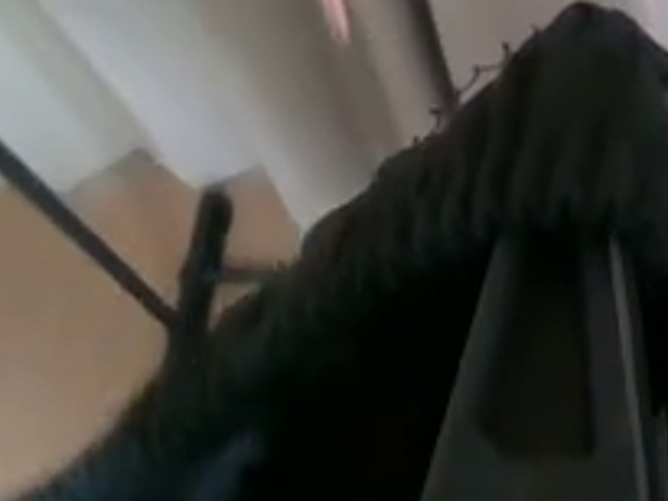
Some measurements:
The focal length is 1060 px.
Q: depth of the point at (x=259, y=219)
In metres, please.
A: About 1.523 m.
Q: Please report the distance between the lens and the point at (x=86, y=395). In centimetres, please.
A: 148.7 cm or so.
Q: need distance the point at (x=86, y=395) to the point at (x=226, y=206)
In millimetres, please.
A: About 303 mm, straight-line.
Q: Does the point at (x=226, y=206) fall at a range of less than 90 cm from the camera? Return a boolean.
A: false
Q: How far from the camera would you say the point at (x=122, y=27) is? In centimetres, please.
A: Estimated at 118.4 cm.
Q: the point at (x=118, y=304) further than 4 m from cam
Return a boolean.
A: false
